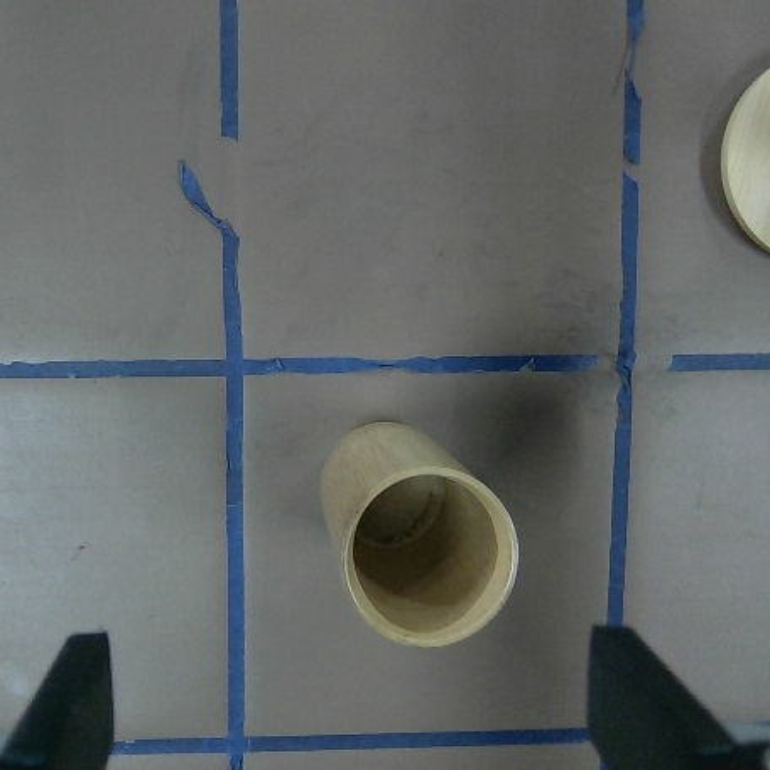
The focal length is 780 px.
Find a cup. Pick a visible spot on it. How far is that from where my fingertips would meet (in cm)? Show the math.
Where the fingertips would meet: at (346, 653), depth ≈ 16.0 cm
Cup: at (424, 537), depth ≈ 45.9 cm
Ahead = object depth - fingertip depth = 45.9 - 16.0 = 29.9 cm
Right of the fingertips ≈ 6.6 cm
Down from the fingertips ≈ 4.5 cm
Distance = √(ahead² + right² + down²) = √(29.9² + 6.6² + 4.5²) = 30.9 cm
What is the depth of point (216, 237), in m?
0.457
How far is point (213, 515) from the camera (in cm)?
47.4
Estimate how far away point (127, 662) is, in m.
0.481
